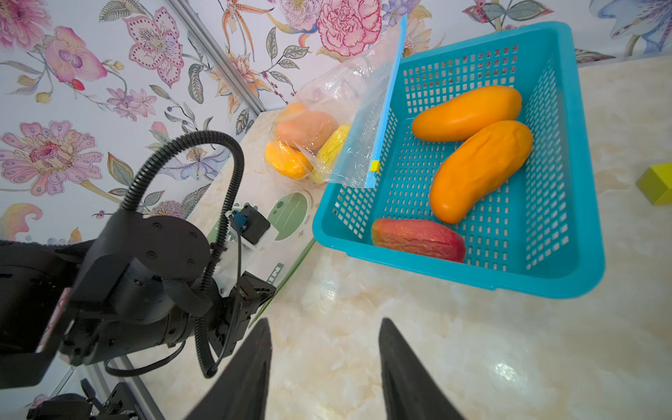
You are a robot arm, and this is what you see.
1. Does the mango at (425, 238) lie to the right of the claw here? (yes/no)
yes
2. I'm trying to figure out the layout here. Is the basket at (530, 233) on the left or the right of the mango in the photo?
right
